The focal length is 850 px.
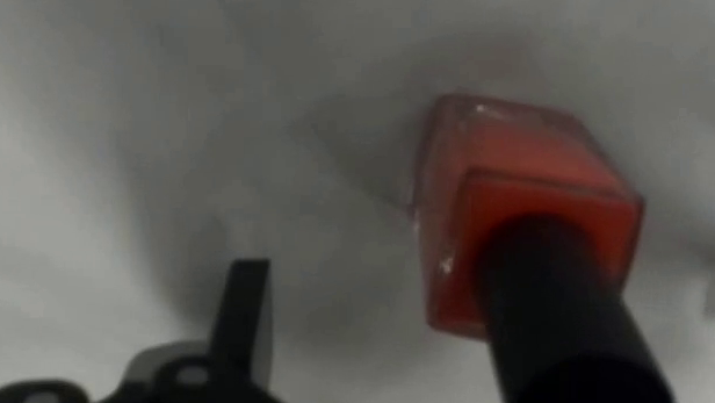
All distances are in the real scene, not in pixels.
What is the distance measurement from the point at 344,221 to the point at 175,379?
2.37 inches

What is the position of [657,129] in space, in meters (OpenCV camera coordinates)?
(0.055, -0.013, 0.159)

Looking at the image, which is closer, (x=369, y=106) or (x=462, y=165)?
(x=462, y=165)

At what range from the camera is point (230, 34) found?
0.153 meters

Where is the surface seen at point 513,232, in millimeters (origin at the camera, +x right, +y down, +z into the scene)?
(21, 4, 118)

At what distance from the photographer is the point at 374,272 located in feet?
0.560

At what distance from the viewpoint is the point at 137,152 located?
0.162 m

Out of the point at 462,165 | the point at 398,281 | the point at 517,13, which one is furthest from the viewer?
the point at 398,281

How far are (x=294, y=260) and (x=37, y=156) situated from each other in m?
0.054

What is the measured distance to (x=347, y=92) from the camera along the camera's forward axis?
0.157 m

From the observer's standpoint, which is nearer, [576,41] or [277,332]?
[576,41]

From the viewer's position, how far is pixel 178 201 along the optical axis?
16.6 cm

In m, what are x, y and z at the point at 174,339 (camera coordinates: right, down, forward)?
(-0.038, 0.029, 0.177)

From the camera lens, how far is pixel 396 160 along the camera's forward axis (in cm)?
16.2

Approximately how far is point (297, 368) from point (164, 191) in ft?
0.154

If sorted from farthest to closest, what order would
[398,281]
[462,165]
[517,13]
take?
[398,281] > [517,13] > [462,165]

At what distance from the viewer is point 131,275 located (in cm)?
17.2

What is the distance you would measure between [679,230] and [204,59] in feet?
0.316

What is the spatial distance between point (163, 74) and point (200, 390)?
67 mm

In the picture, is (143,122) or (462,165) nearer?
(462,165)

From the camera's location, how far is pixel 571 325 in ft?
0.322

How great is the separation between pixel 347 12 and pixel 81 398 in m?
0.080

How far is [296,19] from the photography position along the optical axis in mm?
152
